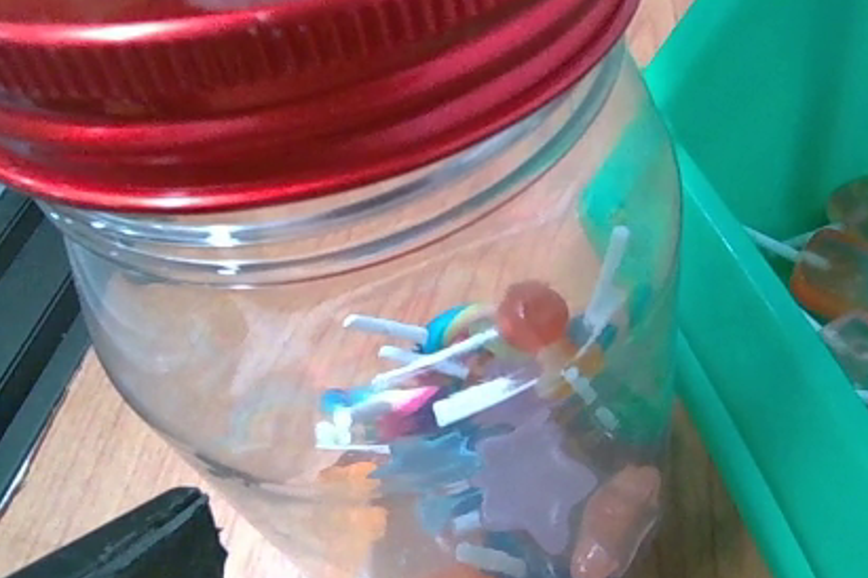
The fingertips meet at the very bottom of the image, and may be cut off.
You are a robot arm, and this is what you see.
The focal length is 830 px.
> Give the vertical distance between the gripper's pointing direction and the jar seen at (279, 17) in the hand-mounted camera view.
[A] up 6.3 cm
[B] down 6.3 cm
[A]
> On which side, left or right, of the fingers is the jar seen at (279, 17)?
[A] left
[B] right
[A]
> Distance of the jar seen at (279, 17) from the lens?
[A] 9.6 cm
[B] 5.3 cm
[B]
